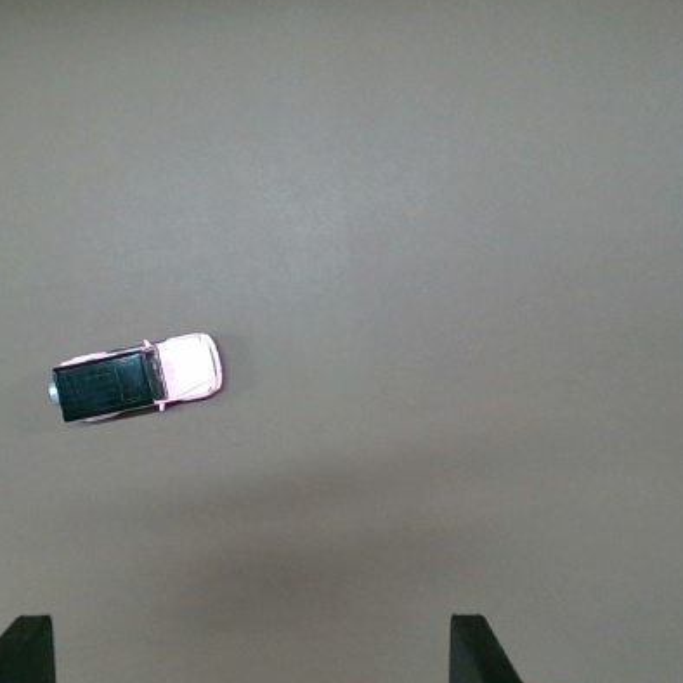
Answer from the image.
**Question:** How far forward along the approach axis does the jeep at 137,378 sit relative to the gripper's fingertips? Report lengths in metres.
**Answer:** 0.354 m.

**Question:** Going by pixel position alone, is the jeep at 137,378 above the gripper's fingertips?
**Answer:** Yes.

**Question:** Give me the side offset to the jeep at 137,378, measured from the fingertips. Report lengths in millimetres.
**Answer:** Left by 112 mm.

